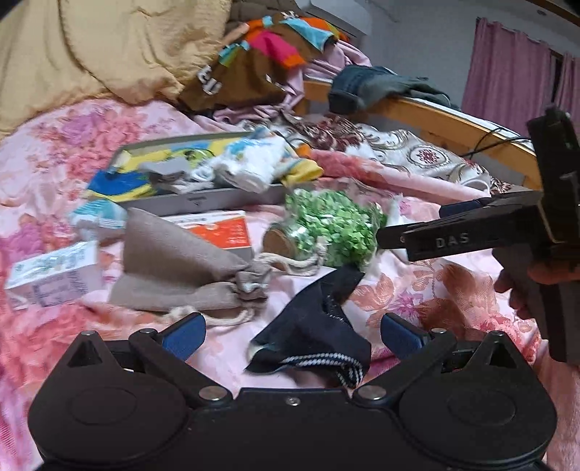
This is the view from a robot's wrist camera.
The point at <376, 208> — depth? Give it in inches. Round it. 13
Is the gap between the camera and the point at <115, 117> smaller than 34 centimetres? No.
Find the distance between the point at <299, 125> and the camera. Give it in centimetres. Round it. 57
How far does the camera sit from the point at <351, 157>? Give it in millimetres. 454
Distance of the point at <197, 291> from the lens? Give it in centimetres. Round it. 22
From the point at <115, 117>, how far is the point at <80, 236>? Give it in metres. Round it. 0.51
